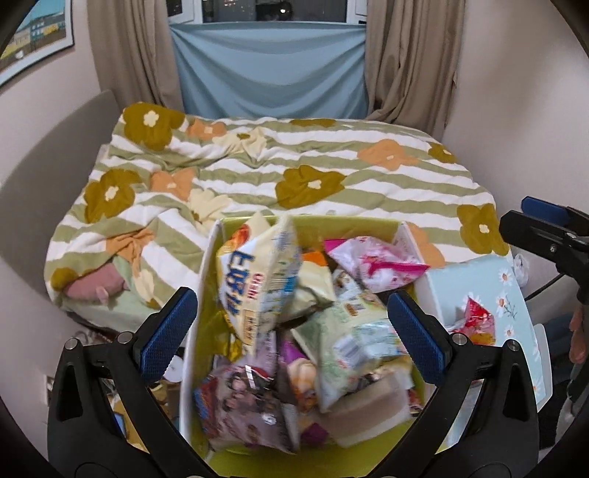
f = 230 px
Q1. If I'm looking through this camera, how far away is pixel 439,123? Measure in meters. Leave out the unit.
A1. 1.189

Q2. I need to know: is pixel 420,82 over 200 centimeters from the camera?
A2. No

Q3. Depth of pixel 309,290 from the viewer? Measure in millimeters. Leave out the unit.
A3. 246

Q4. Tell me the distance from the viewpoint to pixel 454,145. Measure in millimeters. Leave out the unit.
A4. 1142

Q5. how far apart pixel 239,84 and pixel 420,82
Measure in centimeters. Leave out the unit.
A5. 111.3

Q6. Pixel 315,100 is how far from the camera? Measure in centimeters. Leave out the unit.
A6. 125.5

